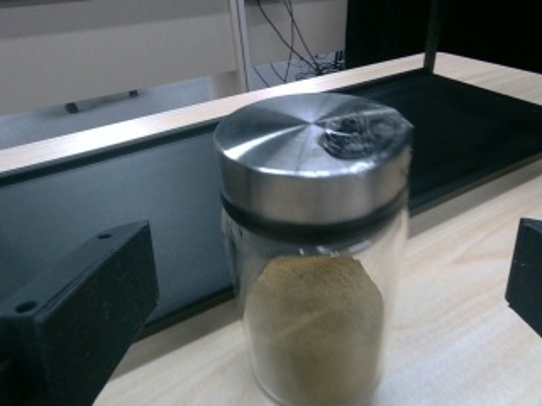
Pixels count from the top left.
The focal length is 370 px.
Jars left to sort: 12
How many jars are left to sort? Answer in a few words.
12 jars

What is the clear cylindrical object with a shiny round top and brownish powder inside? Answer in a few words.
A glass spice jar

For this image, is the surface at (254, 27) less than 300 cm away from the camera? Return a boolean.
True

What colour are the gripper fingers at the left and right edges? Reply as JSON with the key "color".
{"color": "black"}

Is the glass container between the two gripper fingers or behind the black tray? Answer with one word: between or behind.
Between

